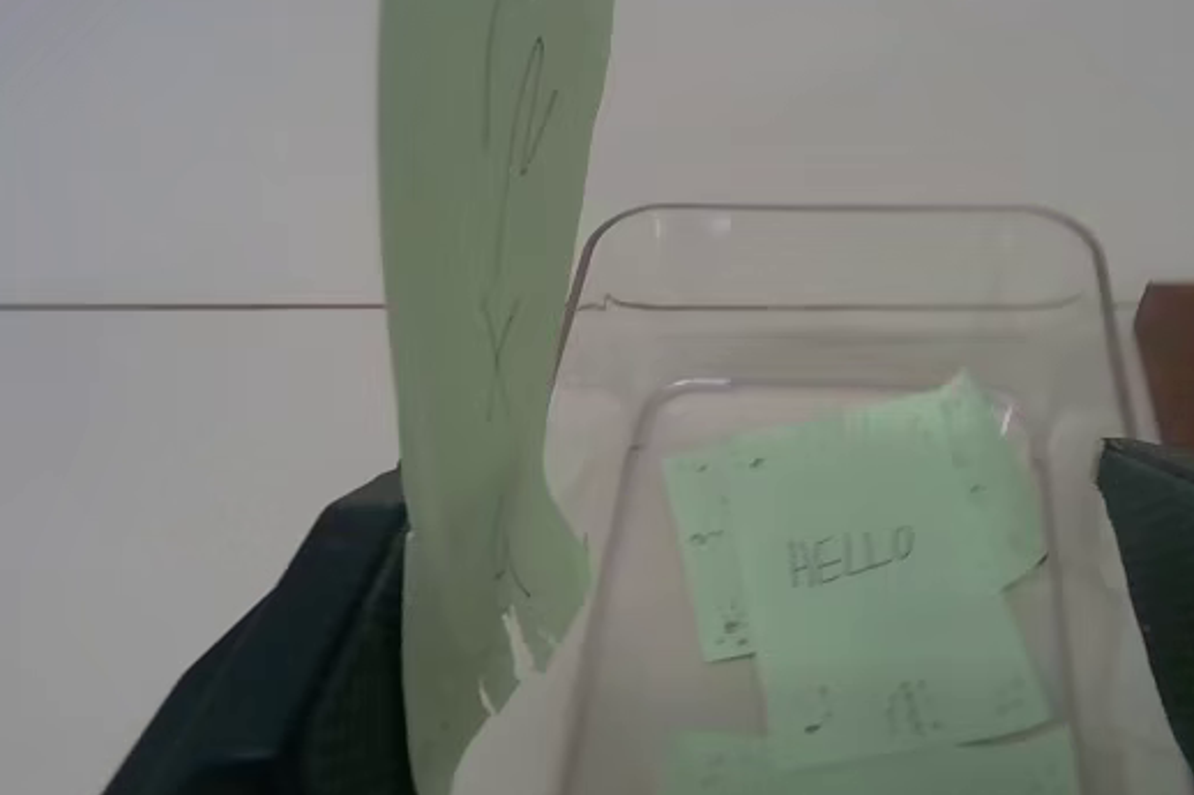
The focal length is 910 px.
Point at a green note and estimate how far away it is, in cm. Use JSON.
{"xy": [893, 650], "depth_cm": 17.7}
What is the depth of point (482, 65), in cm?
7.8
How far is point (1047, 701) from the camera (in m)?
0.172
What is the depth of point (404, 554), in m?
0.070
